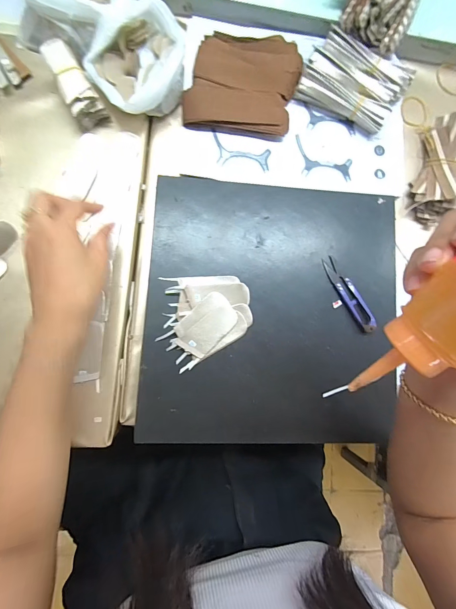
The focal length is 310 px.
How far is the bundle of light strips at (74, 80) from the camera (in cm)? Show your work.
Endpoints: (47, 41), (97, 127)
True span ~ 11.4 cm
Span in pixels = sqrt((97 - 47)**2 + (127 - 41)**2) = 99 px
Distance from the camera = focal length * true span / span in pixels = 310 * 11.4 / 99 = 35.7 cm
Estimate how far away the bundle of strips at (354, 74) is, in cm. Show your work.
Endpoints: (308, 57), (397, 103)
True span ~ 13.2 cm
Span in pixels = sqrt((397 - 308)**2 + (103 - 57)**2) = 100 px
Distance from the camera = focal length * true span / span in pixels = 310 * 13.2 / 100 = 40.9 cm
